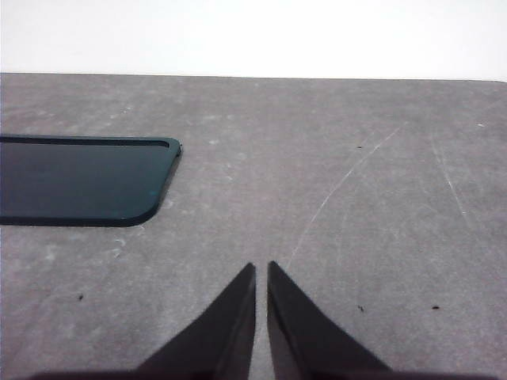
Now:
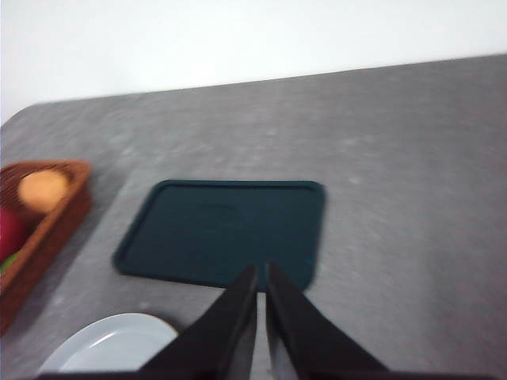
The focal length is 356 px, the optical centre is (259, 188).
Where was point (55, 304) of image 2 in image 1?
out of view
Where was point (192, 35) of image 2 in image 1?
[51, 13]
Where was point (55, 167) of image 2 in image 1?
out of view
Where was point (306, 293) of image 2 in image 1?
[144, 223]
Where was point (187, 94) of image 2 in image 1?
[35, 78]
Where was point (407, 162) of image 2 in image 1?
[264, 132]
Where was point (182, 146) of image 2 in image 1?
[15, 111]
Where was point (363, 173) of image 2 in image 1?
[221, 137]
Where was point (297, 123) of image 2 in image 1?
[159, 103]
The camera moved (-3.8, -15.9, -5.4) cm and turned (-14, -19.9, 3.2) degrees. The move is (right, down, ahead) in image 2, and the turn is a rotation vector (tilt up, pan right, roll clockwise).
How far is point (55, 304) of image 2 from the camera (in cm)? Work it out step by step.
Match in image 1: out of view, so can't triangulate
Depth by eye ~ 45.2 cm
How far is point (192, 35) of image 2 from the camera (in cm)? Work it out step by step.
Match in image 1: (51, 13)
Lens distortion: small
With the camera's turn undone = (51, 13) rotated by (14, 19.9, -3.2) degrees = (164, -67)
Parallax in y = -67 - 35 = -102 px
Pixels from centre = -67 - 188 = -255 px
Depth = (focal length * move down - pixels from centre * move ahead) / parallax = (356 * (-15.9) - (-255) * (-5.4)) / (-102) = (-5660.4 - 1377) / (-102) = -7037.4 / (-102) = 69.0 cm
